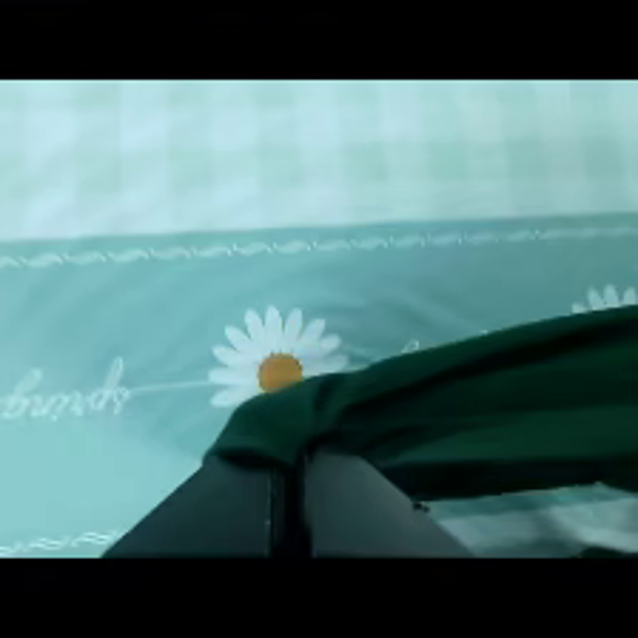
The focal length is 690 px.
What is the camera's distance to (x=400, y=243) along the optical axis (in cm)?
60.6

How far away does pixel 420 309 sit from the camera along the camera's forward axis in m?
0.595

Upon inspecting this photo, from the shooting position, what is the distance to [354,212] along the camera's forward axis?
1.993ft

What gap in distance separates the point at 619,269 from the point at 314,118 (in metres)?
0.312

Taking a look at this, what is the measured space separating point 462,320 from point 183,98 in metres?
0.318

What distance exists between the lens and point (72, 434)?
1.779 ft

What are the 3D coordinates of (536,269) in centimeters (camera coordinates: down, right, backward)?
(-5.5, 21.6, -61.6)

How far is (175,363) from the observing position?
0.559 m

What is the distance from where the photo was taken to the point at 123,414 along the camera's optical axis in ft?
1.799

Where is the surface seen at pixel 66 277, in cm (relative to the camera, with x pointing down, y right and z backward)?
(-4.3, -19.1, -56.7)

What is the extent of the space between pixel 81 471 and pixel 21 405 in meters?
0.071

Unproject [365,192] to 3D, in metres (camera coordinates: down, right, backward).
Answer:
(-0.123, 0.061, -0.613)

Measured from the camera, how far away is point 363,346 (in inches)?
22.89

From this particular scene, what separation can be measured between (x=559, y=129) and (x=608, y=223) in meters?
0.101

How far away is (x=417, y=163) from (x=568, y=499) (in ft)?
1.059

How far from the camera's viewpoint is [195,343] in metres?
0.565

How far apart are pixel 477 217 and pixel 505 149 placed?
0.077m

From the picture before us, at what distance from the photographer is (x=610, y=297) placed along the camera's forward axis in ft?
2.035
